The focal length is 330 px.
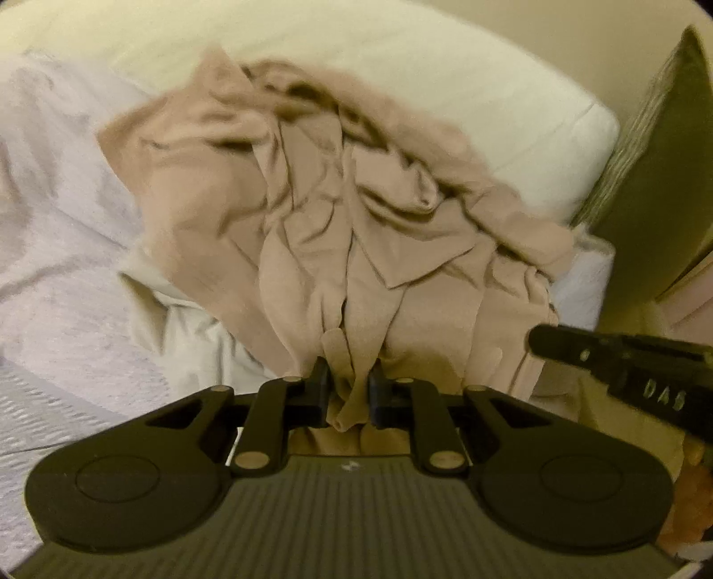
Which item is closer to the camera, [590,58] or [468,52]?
[468,52]

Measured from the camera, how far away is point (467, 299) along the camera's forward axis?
0.249 m

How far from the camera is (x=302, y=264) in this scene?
8.93 inches

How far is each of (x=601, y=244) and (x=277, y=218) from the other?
0.981 ft

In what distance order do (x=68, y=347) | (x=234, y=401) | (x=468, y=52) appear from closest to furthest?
(x=234, y=401) < (x=68, y=347) < (x=468, y=52)

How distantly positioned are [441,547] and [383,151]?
0.217 meters

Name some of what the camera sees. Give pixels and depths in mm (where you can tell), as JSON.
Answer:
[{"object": "crumpled tan garment", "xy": [356, 214], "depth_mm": 225}, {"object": "white textured bedspread", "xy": [53, 268]}, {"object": "pale cloth", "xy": [178, 320], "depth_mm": 205}, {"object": "big cream pillow", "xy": [402, 67], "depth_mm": 238}]

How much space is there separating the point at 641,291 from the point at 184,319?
61.7 centimetres

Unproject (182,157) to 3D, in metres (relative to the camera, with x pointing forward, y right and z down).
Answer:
(0.210, -0.126, -0.100)

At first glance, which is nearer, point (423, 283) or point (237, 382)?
point (237, 382)

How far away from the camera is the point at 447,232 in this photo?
0.746ft

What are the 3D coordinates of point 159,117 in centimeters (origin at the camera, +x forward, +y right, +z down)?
(21.6, -16.0, -14.7)

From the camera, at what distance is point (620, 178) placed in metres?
0.255

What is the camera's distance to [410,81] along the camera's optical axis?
24.2 centimetres

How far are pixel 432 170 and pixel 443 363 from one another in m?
0.132

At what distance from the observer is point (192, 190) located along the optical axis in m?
0.205

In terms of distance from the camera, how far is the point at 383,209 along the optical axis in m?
0.218

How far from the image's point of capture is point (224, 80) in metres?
0.214
